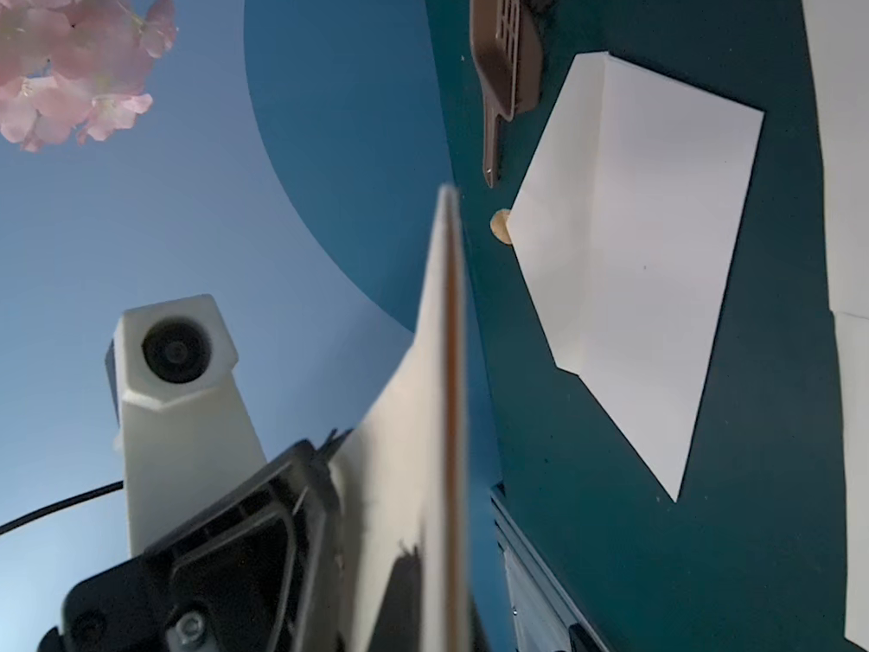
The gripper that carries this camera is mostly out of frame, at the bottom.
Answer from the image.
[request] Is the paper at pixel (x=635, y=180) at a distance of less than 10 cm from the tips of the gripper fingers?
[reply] Nope
